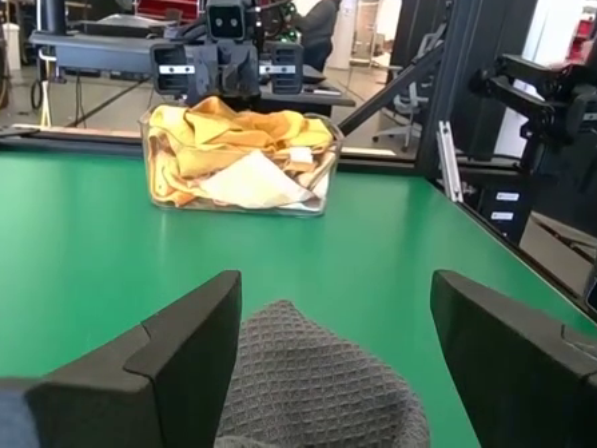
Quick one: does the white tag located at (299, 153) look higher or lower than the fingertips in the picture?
Higher.
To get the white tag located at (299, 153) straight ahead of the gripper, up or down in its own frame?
Down.
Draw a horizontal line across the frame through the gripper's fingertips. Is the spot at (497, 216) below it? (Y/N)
N.
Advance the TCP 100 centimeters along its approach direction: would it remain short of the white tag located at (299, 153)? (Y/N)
N.
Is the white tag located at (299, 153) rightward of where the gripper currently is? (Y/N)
N.
